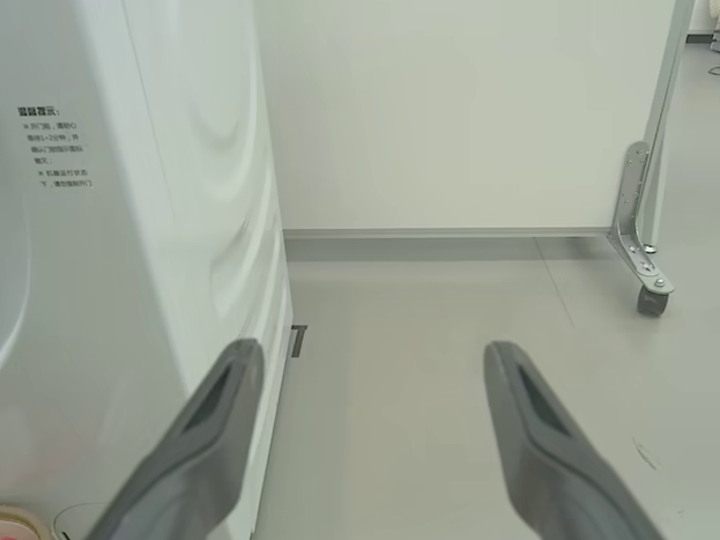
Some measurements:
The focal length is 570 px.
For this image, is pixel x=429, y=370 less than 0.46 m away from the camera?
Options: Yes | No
No
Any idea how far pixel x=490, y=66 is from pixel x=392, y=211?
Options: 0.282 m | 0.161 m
0.282 m
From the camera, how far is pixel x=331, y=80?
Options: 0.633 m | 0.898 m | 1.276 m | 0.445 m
0.898 m
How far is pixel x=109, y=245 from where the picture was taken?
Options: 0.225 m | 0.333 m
0.333 m
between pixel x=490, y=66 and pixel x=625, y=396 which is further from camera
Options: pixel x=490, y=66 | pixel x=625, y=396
pixel x=490, y=66
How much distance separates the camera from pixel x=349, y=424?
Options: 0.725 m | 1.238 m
0.725 m
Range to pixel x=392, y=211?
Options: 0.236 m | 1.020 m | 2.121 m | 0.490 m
1.020 m
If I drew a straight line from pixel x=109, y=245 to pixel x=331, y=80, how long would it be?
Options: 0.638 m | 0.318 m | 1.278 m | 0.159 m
0.638 m
